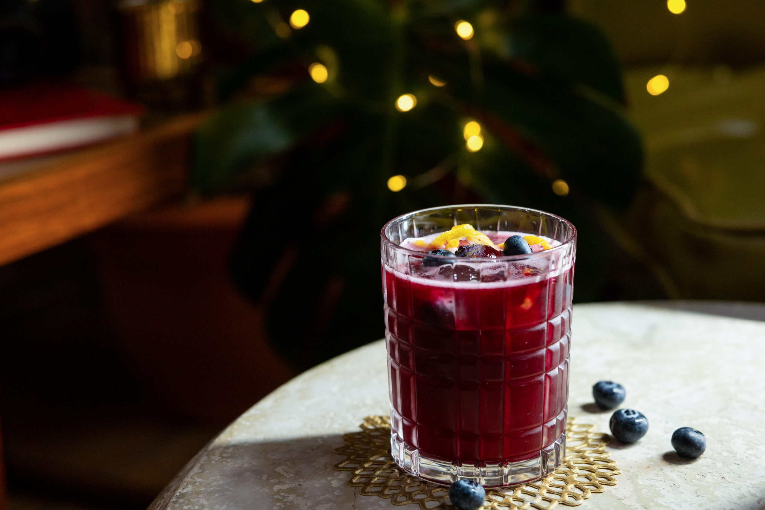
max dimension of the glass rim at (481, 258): 8.6 cm.
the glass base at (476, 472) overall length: 7.2 cm.
